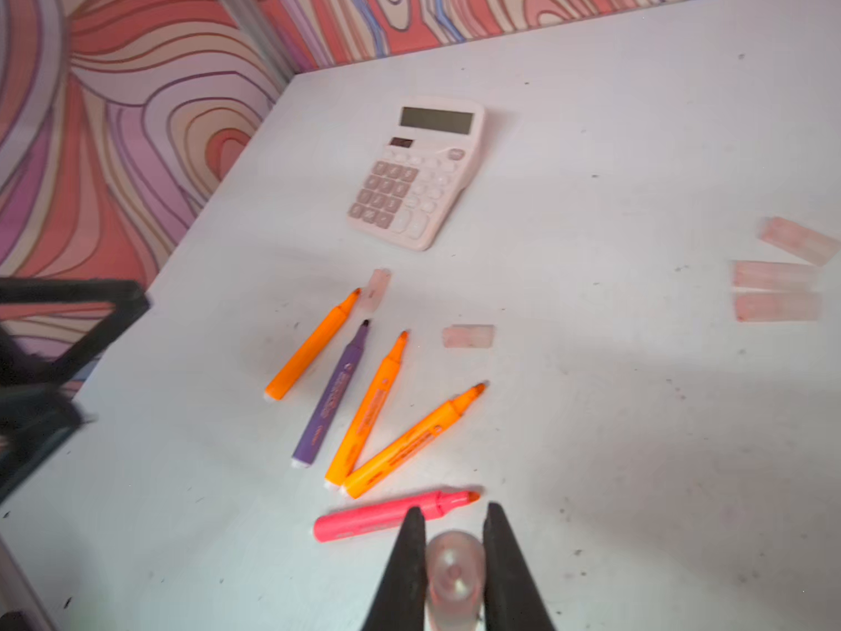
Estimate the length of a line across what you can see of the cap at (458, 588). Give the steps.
True size ~ 1.0 cm
Edges: (427, 588), (483, 588)
Size in the image = 483 - 427 = 56 px
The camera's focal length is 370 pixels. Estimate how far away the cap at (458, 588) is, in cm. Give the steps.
Depth = focal length * true size / size in the image = 370 * 1.0 / 56 = 6.6 cm
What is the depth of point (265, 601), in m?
0.262
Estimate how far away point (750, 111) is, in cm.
29.2
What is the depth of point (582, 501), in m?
0.218
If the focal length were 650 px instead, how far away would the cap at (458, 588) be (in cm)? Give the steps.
Depth = focal length * true size / size in the image = 650 * 1.0 / 56 = 11.6 cm
